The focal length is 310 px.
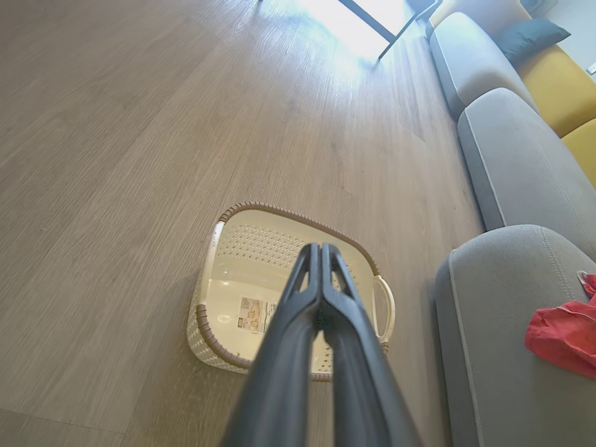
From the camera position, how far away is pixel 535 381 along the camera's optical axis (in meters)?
0.474

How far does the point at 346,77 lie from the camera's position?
3.941 feet

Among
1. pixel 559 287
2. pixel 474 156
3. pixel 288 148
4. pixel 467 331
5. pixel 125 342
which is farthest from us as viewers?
pixel 474 156

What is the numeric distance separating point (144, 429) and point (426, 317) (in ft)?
2.125

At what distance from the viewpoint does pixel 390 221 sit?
89.6 centimetres

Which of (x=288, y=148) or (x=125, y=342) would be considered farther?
(x=288, y=148)

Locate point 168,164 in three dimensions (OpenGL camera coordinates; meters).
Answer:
(-0.251, 0.115, -0.613)

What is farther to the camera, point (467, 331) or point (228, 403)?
point (467, 331)

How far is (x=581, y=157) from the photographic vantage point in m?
1.462

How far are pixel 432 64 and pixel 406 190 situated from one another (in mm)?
1500

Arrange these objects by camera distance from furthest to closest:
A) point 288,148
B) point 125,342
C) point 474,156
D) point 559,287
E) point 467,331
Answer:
1. point 474,156
2. point 288,148
3. point 467,331
4. point 559,287
5. point 125,342

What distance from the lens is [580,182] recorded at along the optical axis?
1.077 metres

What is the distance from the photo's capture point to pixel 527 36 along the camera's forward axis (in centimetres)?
199.7

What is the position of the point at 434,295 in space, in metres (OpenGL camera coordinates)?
(0.361, -0.191, -0.778)

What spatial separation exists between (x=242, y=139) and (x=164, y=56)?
267 mm

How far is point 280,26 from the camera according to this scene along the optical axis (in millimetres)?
1111

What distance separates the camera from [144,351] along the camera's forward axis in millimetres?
451

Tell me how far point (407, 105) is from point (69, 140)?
1.318m

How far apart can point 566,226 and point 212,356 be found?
1.112m

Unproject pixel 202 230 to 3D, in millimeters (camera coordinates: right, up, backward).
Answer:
(-176, -12, -583)

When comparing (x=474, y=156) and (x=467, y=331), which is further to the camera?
(x=474, y=156)

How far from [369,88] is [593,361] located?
1.182m

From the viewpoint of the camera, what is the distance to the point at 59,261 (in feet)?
1.481
